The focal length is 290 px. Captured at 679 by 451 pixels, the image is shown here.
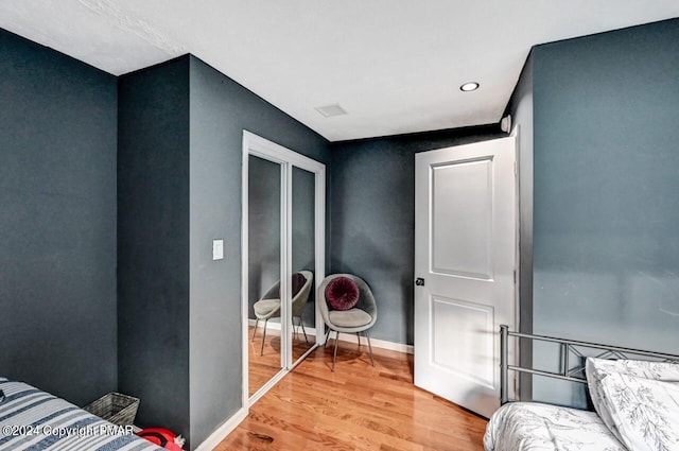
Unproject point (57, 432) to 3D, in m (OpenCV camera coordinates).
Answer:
(-0.91, 0.67, 0.94)

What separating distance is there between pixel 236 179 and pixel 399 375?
226cm

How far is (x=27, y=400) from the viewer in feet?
3.54

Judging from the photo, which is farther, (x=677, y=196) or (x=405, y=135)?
(x=405, y=135)

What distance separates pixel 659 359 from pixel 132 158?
3.11m

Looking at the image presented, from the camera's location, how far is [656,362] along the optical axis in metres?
1.34

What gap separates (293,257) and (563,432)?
7.21 ft

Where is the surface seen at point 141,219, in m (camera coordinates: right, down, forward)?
(-1.26, -0.04, 1.84)

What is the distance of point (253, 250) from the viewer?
2273mm

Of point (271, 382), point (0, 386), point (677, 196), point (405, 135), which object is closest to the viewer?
point (0, 386)

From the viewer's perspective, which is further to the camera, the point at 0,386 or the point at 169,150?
the point at 169,150

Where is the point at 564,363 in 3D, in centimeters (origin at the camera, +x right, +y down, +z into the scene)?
(115, 70, 147)

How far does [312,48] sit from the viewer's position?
1.63 m

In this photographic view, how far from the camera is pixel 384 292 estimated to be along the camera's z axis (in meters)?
3.27

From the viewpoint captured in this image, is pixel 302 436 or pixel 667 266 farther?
pixel 302 436

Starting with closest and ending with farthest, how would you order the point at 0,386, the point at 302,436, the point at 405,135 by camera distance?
the point at 0,386, the point at 302,436, the point at 405,135

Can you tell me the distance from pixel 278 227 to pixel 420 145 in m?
1.75

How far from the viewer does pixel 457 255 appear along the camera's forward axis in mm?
2264

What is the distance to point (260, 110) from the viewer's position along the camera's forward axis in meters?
2.24

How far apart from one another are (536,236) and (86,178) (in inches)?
105

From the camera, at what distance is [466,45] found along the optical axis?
5.23 ft

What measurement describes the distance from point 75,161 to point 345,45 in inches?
68.8

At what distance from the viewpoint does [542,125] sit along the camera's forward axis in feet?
5.13
